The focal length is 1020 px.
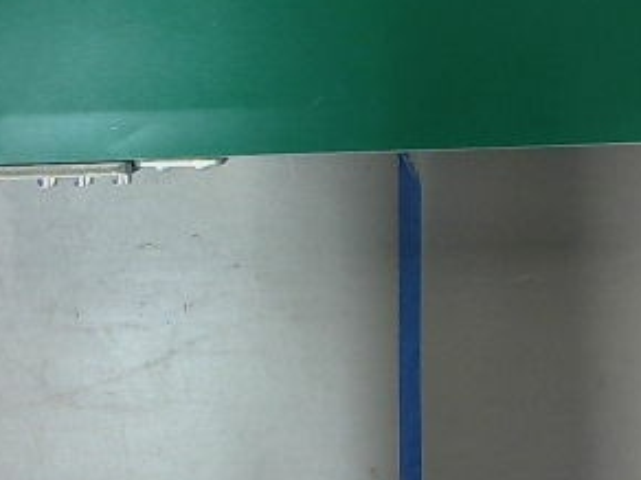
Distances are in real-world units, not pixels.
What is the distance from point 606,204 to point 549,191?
26 millimetres

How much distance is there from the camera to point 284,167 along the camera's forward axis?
0.453 meters

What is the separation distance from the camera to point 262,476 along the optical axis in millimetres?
481

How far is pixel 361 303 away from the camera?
0.464 m

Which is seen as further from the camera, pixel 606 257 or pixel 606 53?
pixel 606 257

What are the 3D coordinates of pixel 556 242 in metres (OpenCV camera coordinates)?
(0.106, 0.001, 0.457)

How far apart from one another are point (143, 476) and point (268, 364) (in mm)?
79

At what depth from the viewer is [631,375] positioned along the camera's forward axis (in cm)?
46.8

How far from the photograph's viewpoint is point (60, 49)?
375mm

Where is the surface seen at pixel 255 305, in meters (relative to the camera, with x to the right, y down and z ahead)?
(-0.029, 0.029, 0.465)

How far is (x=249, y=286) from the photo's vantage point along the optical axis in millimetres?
463

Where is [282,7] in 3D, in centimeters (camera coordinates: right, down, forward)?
(-1.4, -8.6, 37.2)

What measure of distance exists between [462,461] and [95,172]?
0.714ft

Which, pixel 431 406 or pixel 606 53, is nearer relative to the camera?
pixel 606 53

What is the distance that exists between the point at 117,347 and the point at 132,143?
0.124 m

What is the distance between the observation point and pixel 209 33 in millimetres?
374

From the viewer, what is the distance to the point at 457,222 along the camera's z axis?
1.495ft

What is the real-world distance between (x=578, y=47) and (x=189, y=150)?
150 millimetres

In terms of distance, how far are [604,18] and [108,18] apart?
7.24 inches

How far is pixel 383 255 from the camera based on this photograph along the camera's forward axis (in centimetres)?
45.9
